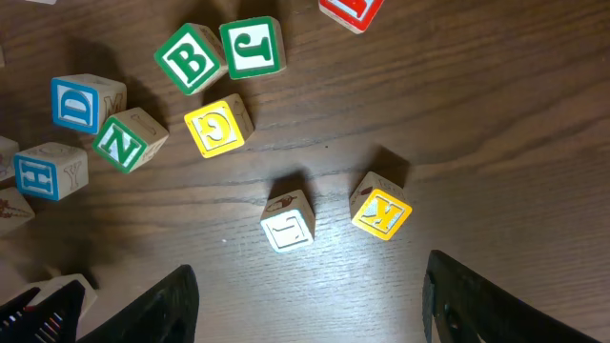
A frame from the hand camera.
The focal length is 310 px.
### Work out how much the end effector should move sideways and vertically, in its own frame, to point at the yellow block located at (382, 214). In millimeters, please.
Right 53 mm, down 41 mm.

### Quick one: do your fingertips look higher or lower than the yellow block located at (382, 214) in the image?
Lower.

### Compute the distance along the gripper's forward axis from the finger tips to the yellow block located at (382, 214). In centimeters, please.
Around 10.3 cm.

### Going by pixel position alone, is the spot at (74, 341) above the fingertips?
No.

